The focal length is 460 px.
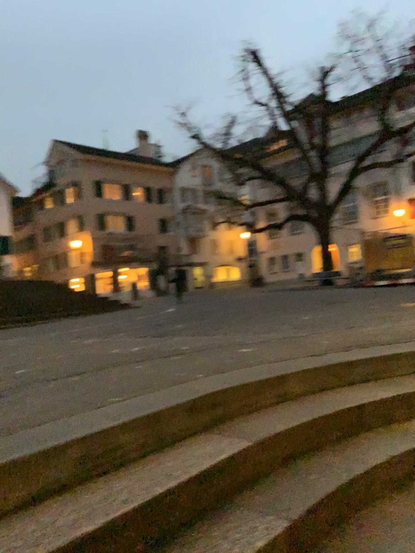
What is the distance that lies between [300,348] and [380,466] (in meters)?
1.66

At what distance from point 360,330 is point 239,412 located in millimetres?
2356

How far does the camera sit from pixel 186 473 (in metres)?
1.67

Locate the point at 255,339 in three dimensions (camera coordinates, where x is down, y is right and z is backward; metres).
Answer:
(0.68, 0.48, -4.58)

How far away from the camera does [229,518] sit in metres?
1.66

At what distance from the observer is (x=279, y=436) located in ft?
6.90

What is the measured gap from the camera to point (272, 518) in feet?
5.44

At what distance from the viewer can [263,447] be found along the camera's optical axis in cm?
205

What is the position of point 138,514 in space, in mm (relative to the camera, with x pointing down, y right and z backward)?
(793, -222, -1503)

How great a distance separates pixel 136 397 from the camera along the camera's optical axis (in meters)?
2.22

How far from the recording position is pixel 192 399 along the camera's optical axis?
7.00ft

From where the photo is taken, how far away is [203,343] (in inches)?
181

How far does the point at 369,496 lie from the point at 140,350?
290cm

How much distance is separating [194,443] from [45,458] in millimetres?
678

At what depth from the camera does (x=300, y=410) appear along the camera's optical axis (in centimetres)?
244

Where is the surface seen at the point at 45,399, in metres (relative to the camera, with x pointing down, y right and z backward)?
(0.67, -0.84, -2.40)

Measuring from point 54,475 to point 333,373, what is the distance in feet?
6.02
